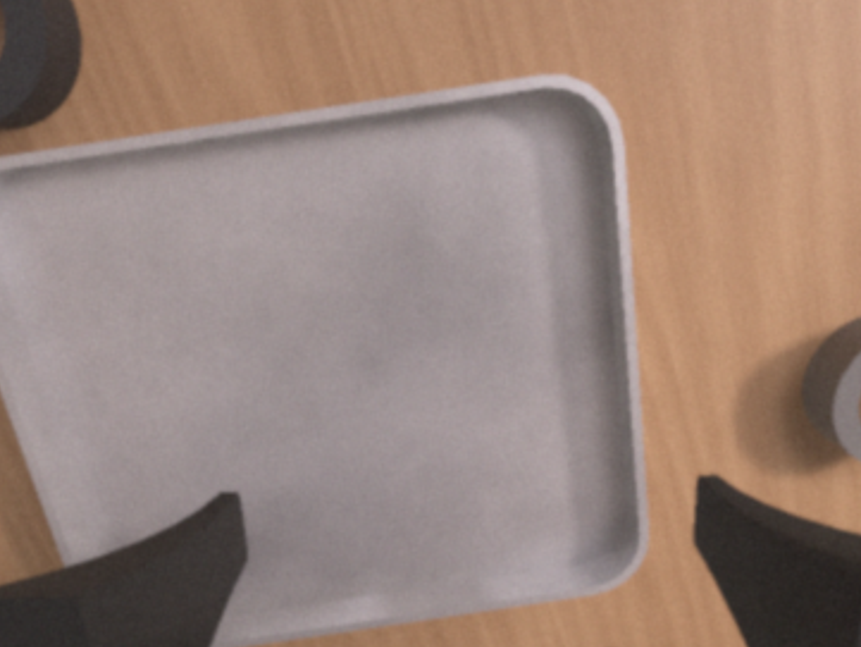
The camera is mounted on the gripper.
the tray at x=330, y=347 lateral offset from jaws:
43 millimeters to the left
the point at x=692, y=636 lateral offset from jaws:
88 millimeters to the right
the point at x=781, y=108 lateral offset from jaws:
95 millimeters to the right
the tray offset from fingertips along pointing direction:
74 millimeters
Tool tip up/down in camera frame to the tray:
up
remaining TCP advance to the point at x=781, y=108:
82 millimeters
